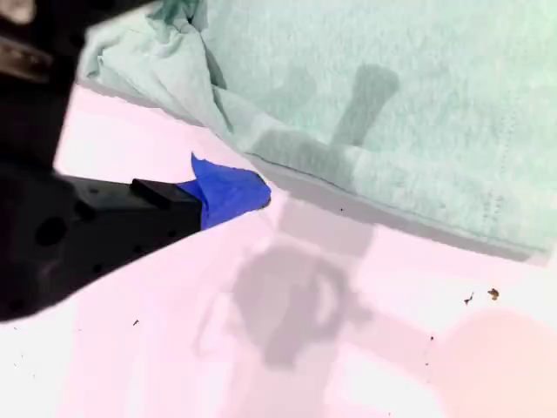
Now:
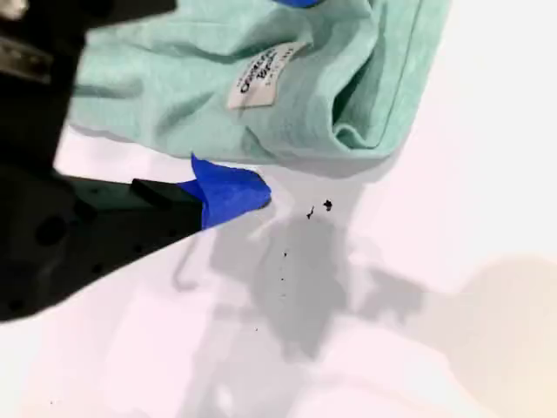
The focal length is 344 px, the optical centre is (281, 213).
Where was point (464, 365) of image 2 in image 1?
out of view
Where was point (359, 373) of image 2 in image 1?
out of view
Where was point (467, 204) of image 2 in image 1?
out of view
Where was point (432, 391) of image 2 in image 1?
out of view
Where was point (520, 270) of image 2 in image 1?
out of view
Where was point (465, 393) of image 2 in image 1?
out of view
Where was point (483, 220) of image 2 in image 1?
out of view
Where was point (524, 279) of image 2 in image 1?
out of view
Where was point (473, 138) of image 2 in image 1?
out of view
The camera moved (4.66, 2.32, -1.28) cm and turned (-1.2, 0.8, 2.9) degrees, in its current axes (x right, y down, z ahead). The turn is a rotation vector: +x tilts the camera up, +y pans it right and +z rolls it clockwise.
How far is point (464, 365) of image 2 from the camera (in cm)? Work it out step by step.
Match in image 1: out of view, so can't triangulate
Depth by eye ≈ 9.4 cm
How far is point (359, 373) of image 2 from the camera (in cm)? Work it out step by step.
Match in image 1: out of view, so can't triangulate
Depth by eye ≈ 11.0 cm
